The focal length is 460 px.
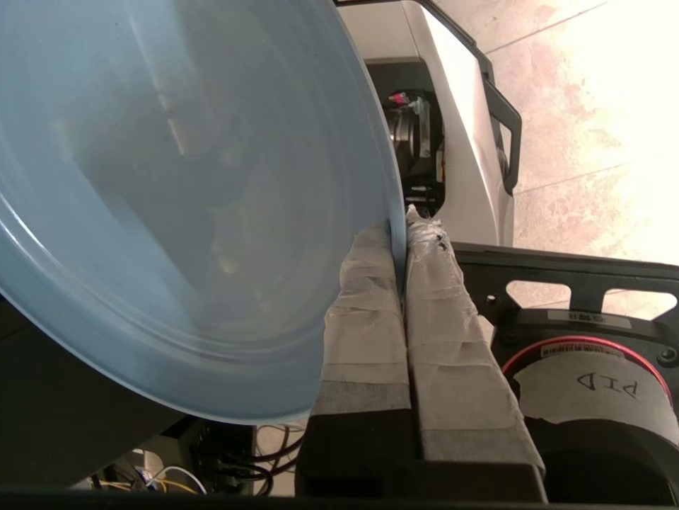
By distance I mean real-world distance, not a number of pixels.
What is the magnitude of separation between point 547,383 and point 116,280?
0.687ft

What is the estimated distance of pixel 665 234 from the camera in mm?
1020

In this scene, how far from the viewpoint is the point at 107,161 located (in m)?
0.192

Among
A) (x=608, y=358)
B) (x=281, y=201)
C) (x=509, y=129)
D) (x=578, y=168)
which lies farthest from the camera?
(x=578, y=168)

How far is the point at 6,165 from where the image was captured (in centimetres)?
18.7

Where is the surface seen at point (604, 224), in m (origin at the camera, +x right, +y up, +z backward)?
(0.634, 0.072, -1.059)

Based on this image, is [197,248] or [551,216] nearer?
[197,248]

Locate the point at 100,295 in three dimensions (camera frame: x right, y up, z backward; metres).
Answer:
(-0.107, -0.018, -0.210)

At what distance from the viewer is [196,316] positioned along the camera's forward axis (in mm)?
208

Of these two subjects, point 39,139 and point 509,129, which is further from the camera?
point 509,129

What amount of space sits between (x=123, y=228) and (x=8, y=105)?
0.198 ft

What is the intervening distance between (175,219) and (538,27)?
3.166ft

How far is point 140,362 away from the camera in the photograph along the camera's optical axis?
20.6cm

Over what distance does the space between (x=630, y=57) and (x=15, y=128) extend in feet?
3.446

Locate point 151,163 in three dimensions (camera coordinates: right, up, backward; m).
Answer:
(-0.076, 0.037, -0.188)

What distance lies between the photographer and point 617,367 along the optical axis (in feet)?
0.675

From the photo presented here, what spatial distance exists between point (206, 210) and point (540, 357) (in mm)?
171

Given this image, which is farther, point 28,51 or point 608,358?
point 608,358

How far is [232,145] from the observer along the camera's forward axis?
167 millimetres

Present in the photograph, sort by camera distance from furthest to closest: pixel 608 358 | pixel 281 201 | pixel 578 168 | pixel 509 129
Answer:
pixel 578 168, pixel 509 129, pixel 608 358, pixel 281 201

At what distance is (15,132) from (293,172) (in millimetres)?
115

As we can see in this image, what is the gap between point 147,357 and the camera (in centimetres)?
20.7

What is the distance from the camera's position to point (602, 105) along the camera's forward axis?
0.936 metres
